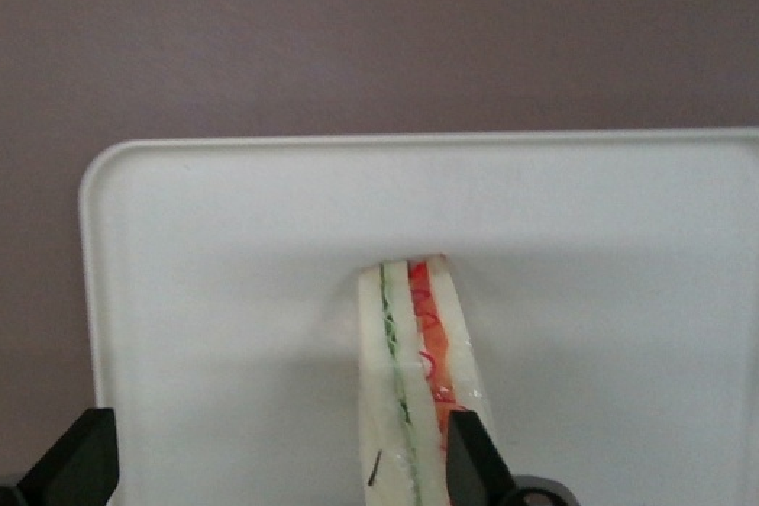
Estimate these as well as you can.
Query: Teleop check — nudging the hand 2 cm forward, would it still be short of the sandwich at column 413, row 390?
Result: Yes
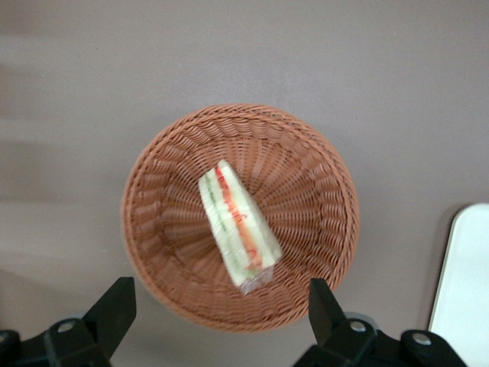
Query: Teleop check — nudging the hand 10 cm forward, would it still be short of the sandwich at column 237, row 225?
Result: Yes
